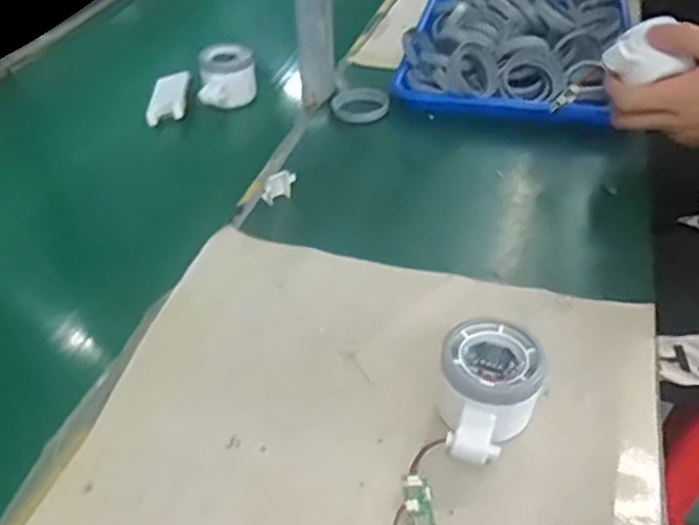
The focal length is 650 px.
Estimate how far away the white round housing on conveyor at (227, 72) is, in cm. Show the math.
Edges: (227, 43), (227, 109)
Real size ≈ 7.4 cm
Size in the image = 109 - 43 = 66 px
Depth = focal length × real size / size in the image = 650 × 7.4 / 66 = 72.9 cm
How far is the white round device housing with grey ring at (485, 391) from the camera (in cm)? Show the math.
Edges: (483, 318), (483, 464)
Real size ≈ 8.6 cm
Size in the image = 464 - 318 = 146 px
Depth = focal length × real size / size in the image = 650 × 8.6 / 146 = 38.3 cm
